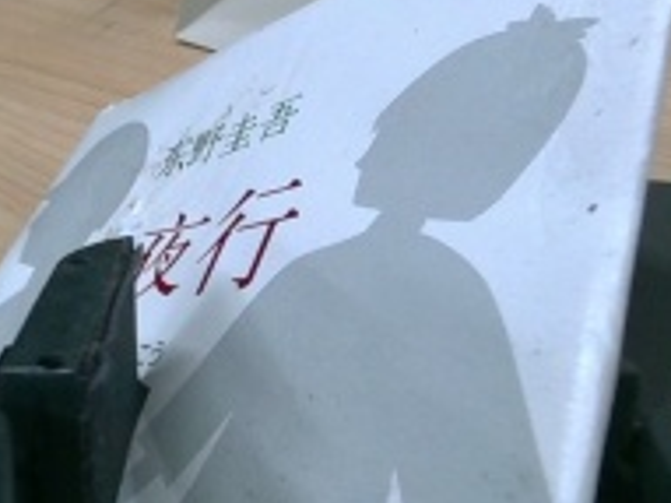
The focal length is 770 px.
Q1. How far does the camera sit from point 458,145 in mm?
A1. 100

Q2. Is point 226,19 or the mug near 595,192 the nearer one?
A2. not in this picture

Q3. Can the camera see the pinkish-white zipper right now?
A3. no

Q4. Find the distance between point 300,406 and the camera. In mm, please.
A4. 87

